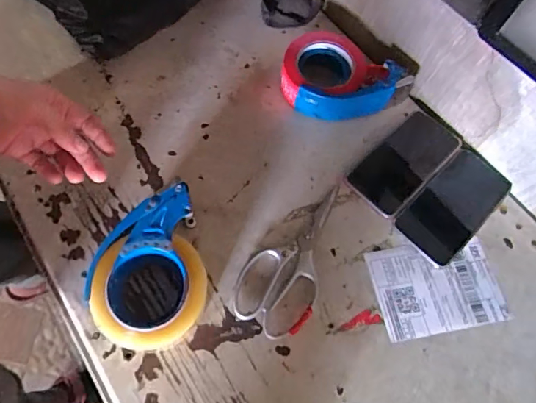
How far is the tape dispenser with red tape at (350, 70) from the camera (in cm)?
63.7
